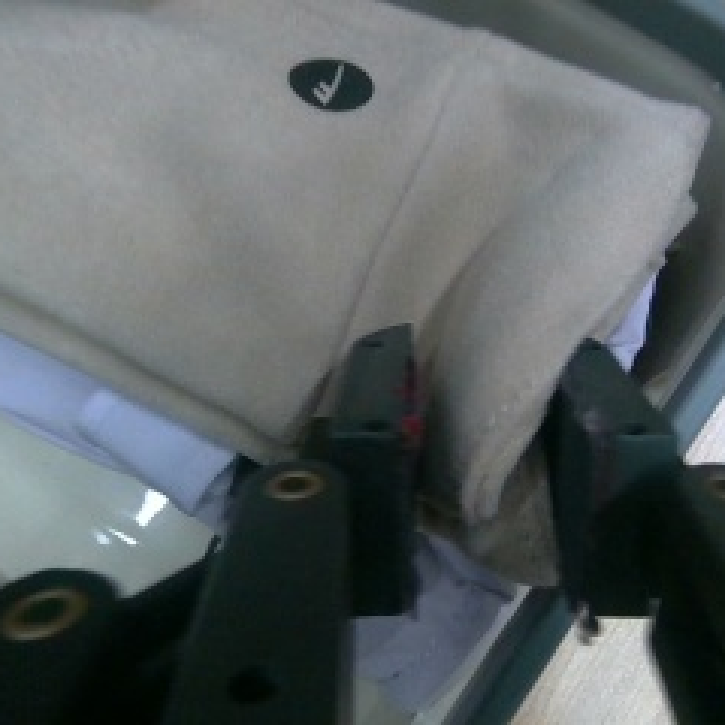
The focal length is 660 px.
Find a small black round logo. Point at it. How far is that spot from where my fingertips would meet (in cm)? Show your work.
Where the fingertips would meet: at (470, 406), depth ≈ 11.4 cm
Small black round logo: at (330, 83), depth ≈ 11.6 cm
Ahead = object depth − fingertip depth = 11.6 − 11.4 = 0.2 cm
Right of the fingertips ≈ -2.4 cm
Down from the fingertips ≈ -5.7 cm
Total distance = √(ahead² + right² + down²) = √(0.2² + (-2.4)² + (-5.7)²) = 6.2 cm
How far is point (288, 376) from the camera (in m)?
0.096
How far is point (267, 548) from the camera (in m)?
0.061
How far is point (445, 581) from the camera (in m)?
0.105
